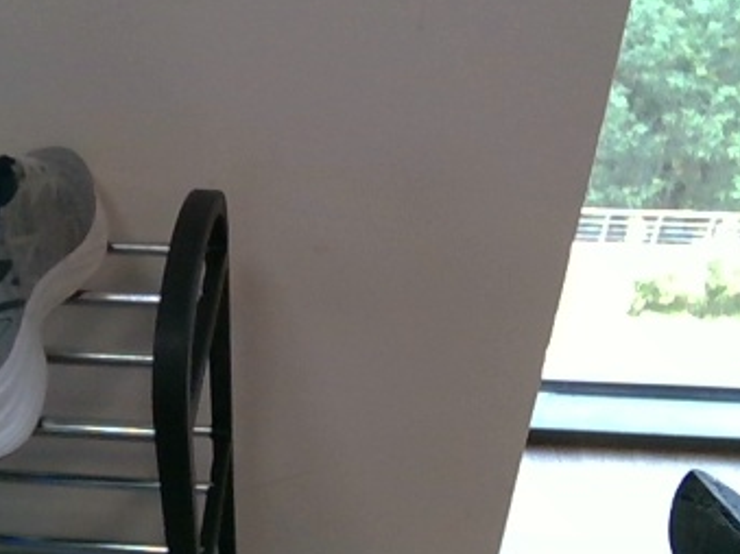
Along the viewing direction, how far away is pixel (x=228, y=25)?
=> 513 millimetres, roughly.
How far into the scene is pixel (x=677, y=265), counting from the camera?
=> It's roughly 1160 millimetres from the lens.
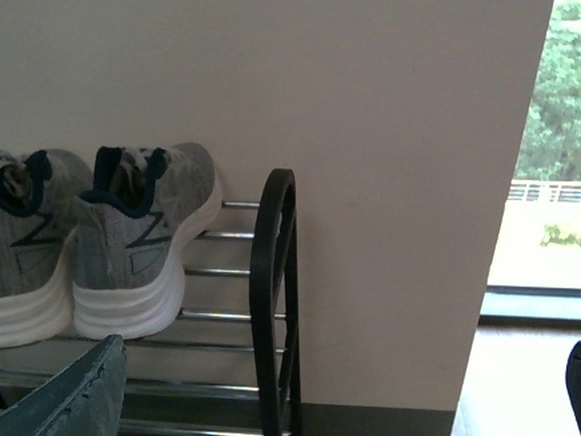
Along the viewing direction, how far away is pixel (x=41, y=332)?
=> 423 millimetres, roughly.
How far into the scene is pixel (x=79, y=274), counting from the camera?
=> It's roughly 399 millimetres from the lens.
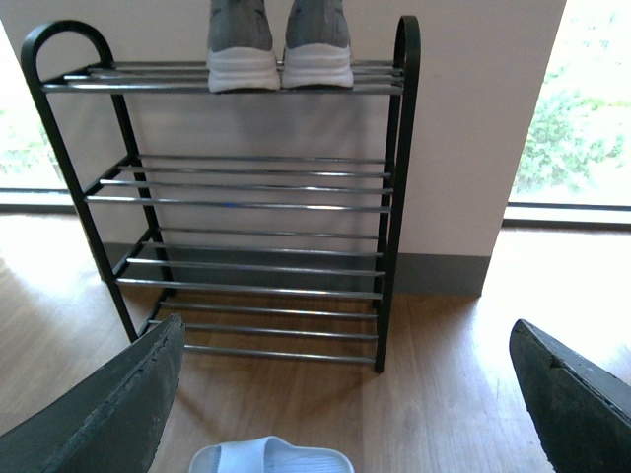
Along the viewing direction, how far away is pixel (x=588, y=295)?
=> 910 millimetres, roughly.
How far into the scene is pixel (x=110, y=103), counting from the camera?
=> It's roughly 702 millimetres from the lens.
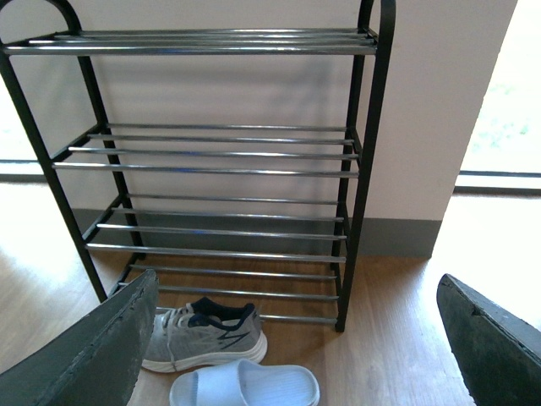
Along the viewing direction, how far away is pixel (x=425, y=234)?
=> 811 millimetres, roughly.
How far into the scene is pixel (x=383, y=41), counting from the camera?
=> It's roughly 348 millimetres from the lens.
